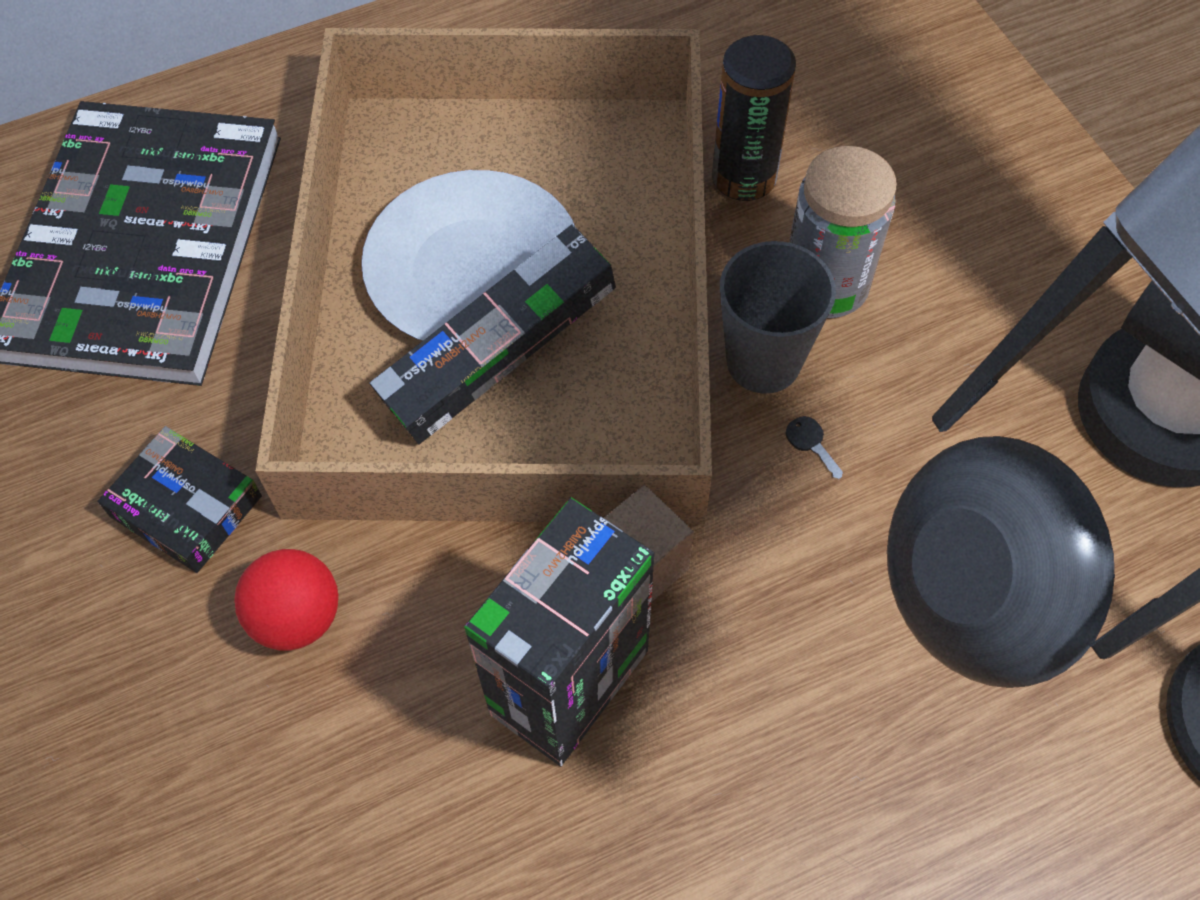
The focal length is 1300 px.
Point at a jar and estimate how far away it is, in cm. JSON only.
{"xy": [846, 218], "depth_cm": 88.9}
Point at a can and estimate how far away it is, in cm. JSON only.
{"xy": [752, 116], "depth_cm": 96.0}
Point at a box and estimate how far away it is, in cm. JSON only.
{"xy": [180, 499], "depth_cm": 89.9}
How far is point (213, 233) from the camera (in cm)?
101.3
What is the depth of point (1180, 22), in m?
1.993
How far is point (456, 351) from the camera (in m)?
0.916
